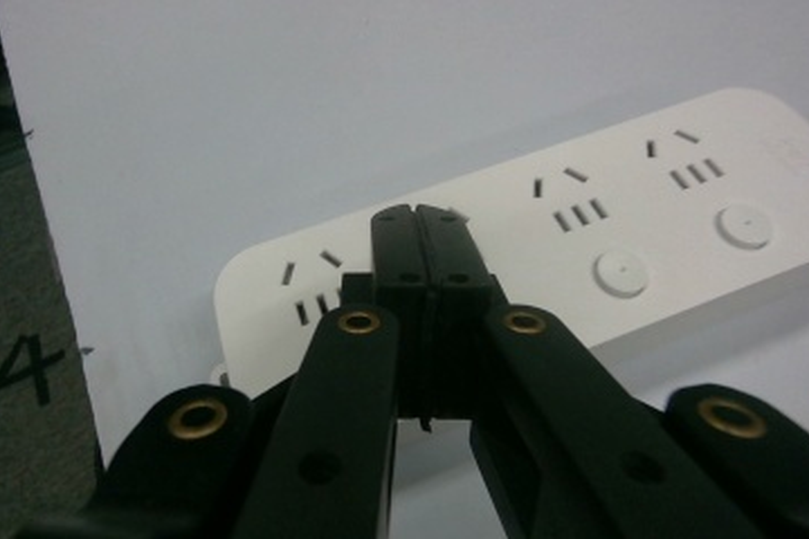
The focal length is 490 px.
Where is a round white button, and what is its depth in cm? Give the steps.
Position in the image: (619, 266)
Endpoints: (596, 261), (646, 286)
Size in pixels = √((646 − 596)² + (286 − 261)²) = 56 px
Physical size ≈ 1.5 cm
Distance from the camera = focal length × physical size ÷ size in pixels = 490 × 1.5 ÷ 56 = 13.1 cm
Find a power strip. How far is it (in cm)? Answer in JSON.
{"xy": [648, 225], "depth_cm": 14.9}
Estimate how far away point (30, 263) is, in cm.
125.7
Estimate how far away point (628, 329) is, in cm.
13.5
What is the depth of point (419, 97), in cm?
23.1
